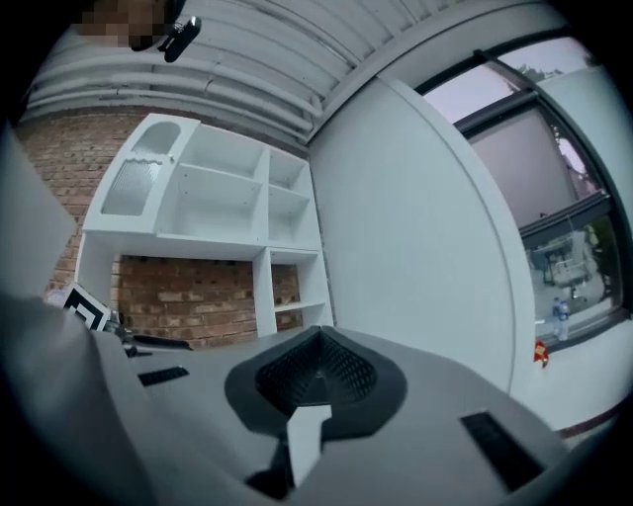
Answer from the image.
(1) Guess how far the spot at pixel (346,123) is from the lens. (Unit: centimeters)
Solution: The spot at pixel (346,123) sits about 107.3 centimeters away.
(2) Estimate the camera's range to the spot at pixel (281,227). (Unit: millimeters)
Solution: Around 928 millimeters.
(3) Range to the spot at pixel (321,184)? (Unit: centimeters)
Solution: About 128.8 centimeters from the camera.
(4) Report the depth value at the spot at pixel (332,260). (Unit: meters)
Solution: 1.134 meters, roughly.
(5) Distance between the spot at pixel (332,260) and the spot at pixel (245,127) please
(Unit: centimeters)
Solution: About 143.1 centimeters, straight-line.
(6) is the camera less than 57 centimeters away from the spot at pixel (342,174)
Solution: No
